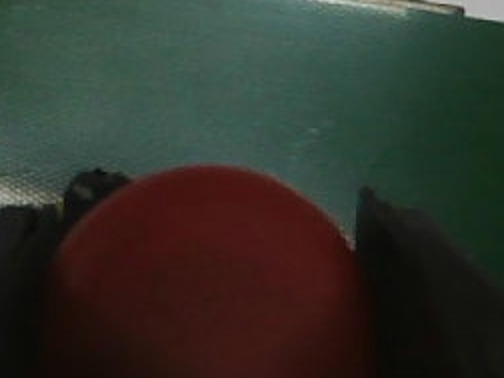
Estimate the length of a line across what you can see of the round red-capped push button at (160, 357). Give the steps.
True span: about 3.7 cm
Endpoints: (41, 357), (373, 357)
Span in pixels = 373 - 41 = 332 px
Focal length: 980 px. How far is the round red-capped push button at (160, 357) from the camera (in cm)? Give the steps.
Depth = focal length * true span / span in pixels = 980 * 3.7 / 332 = 10.9 cm
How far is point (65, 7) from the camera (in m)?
0.198
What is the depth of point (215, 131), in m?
0.197
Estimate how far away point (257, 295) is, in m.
0.108
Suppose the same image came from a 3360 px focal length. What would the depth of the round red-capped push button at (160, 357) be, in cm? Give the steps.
Depth = focal length * true span / span in pixels = 3360 * 3.7 / 332 = 37.4 cm
